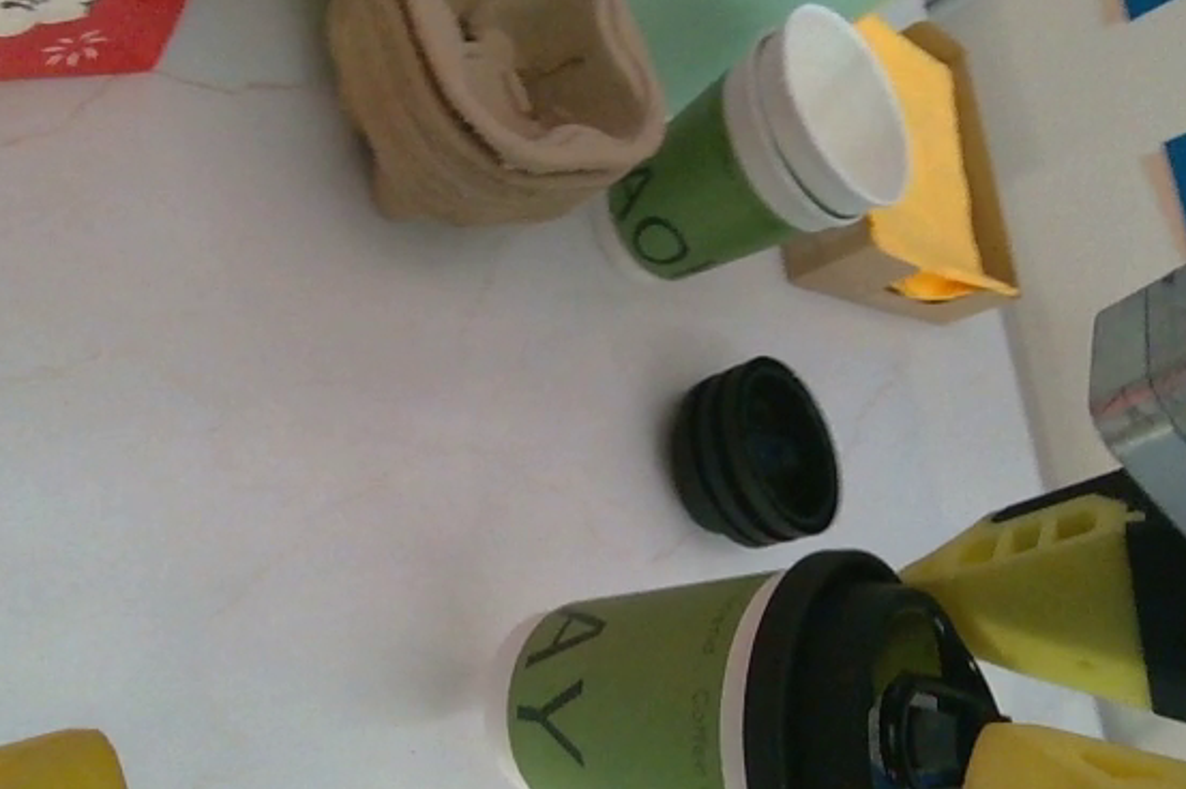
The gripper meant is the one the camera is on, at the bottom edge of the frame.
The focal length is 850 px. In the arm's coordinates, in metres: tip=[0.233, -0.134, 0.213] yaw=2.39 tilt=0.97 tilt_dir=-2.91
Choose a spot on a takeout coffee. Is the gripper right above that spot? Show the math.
Takeout coffee: at (657, 717)
Going straight down, the gripper lands at: (112, 746)
Error right in the picture ~ 0.094 m
Error up in the picture ~ 0.007 m
Picture right, in the arm's axes = (cos(yaw), sin(yaw)) = (cos(2.39), sin(2.39)) = (-0.731, 0.683)
Picture up, in the arm's axes = (-sin(yaw), cos(yaw)) = (-0.683, -0.731)
Move = error right * picture right + error up * picture up = 0.094 * (-0.731, 0.683) + 0.007 * (-0.683, -0.731) = (-0.073, 0.059) m
Goal = tip + move = (0.233, -0.134) + (-0.073, 0.059) = (0.160, -0.075) m
Length of the move = sqrt((-0.073)**2 + 0.059**2) = 0.094 m
Lined up (within 0.02 m)? 0.094 >= 0.02, so no
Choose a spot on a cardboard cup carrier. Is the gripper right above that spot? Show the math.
Cardboard cup carrier: at (487, 73)
Going straight down, the gripper lands at: (112, 746)
Error right in the picture ~ 0.092 m
Error up in the picture ~ 0.249 m
Picture right, in the arm's axes = (cos(yaw), sin(yaw)) = (cos(2.39), sin(2.39)) = (-0.731, 0.683)
Picture up, in the arm's axes = (-sin(yaw), cos(yaw)) = (-0.683, -0.731)
Move = error right * picture right + error up * picture up = 0.092 * (-0.731, 0.683) + 0.249 * (-0.683, -0.731) = (-0.237, -0.119) m
Goal = tip + move = (0.233, -0.134) + (-0.237, -0.119) = (-0.004, -0.253) m
Length of the move = sqrt((-0.237)**2 + (-0.119)**2) = 0.265 m
Lined up (within 0.02 m)? 0.265 >= 0.02, so no
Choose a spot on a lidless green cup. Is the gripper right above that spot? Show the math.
Lidless green cup: at (745, 149)
Going straight down, the gripper lands at: (112, 746)
Error right in the picture ~ 0.184 m
Error up in the picture ~ 0.227 m
Picture right, in the arm's axes = (cos(yaw), sin(yaw)) = (cos(2.39), sin(2.39)) = (-0.731, 0.683)
Picture up, in the arm's axes = (-sin(yaw), cos(yaw)) = (-0.683, -0.731)
Move = error right * picture right + error up * picture up = 0.184 * (-0.731, 0.683) + 0.227 * (-0.683, -0.731) = (-0.290, -0.040) m
Goal = tip + move = (0.233, -0.134) + (-0.290, -0.040) = (-0.057, -0.174) m
Length of the move = sqrt((-0.290)**2 + (-0.040)**2) = 0.293 m
Lined up (within 0.02 m)? 0.293 >= 0.02, so no
